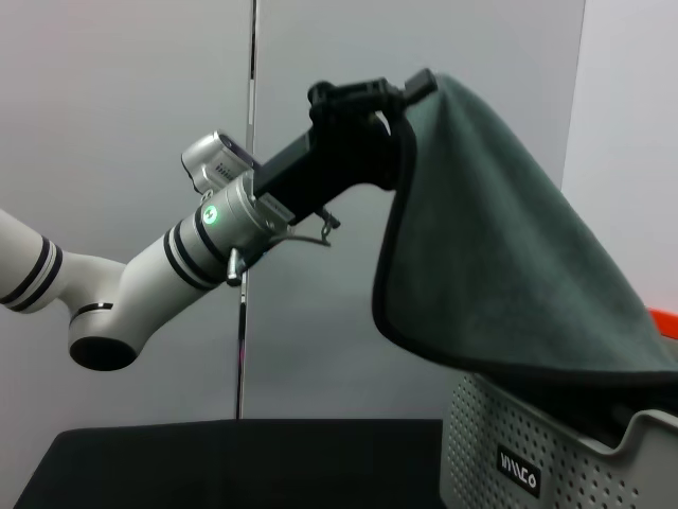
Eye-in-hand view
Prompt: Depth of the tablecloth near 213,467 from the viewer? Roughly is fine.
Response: The depth is 26 inches.

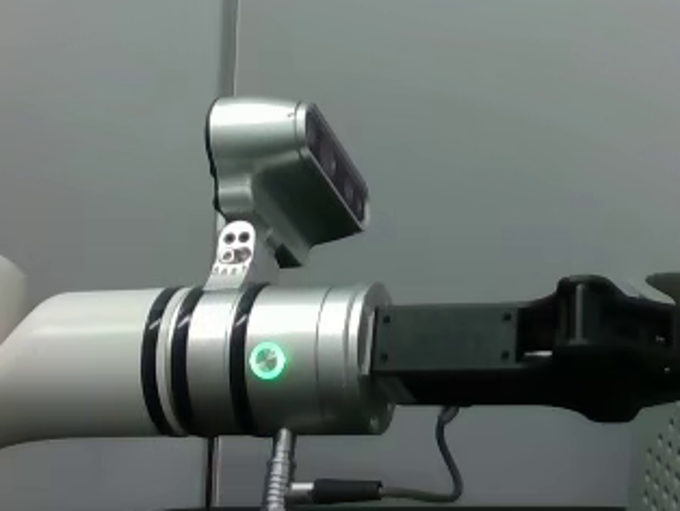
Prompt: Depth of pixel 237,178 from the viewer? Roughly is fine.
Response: The depth is 20 inches.

